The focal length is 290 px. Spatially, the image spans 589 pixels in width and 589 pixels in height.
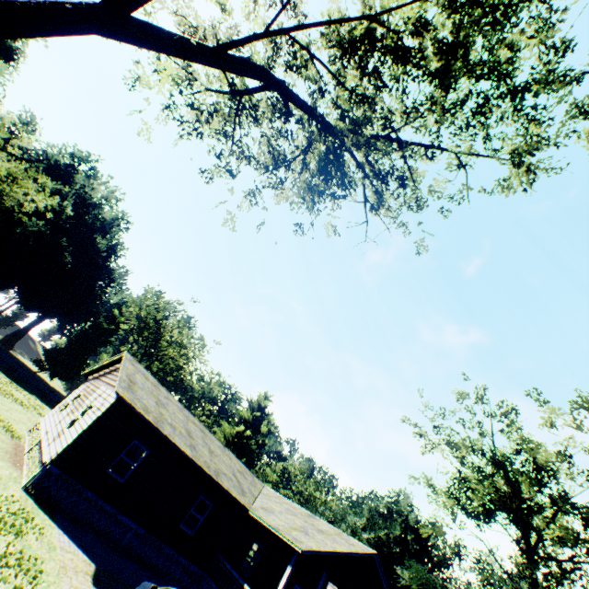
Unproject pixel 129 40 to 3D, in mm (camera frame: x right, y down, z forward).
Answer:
(-3361, -5159, 5992)

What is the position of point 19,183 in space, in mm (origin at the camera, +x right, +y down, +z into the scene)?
(-34980, -14121, 37500)

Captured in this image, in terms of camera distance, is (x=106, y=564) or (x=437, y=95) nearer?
(x=437, y=95)

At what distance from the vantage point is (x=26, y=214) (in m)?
49.8

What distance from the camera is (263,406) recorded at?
204 ft

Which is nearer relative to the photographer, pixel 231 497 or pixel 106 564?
pixel 106 564

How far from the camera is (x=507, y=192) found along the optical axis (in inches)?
454

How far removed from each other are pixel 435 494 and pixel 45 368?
260ft

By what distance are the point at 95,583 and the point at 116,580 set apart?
5.63ft

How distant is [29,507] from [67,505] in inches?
80.7

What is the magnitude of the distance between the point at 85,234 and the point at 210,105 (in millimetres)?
54364

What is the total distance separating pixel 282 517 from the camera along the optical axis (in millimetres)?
16984

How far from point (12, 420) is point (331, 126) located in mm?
26026

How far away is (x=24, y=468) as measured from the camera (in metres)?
13.6

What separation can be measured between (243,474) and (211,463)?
5.53 m

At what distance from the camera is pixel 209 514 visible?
16.2 meters

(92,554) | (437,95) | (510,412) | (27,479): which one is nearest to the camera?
(437,95)

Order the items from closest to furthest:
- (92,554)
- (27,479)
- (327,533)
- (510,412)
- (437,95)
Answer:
1. (437,95)
2. (92,554)
3. (27,479)
4. (327,533)
5. (510,412)

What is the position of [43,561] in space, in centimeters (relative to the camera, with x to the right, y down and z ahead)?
(-721, 768, 846)

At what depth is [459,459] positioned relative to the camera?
2584cm

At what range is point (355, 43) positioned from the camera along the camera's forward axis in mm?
9734

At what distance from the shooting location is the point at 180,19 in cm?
1075

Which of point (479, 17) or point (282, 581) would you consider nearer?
point (479, 17)
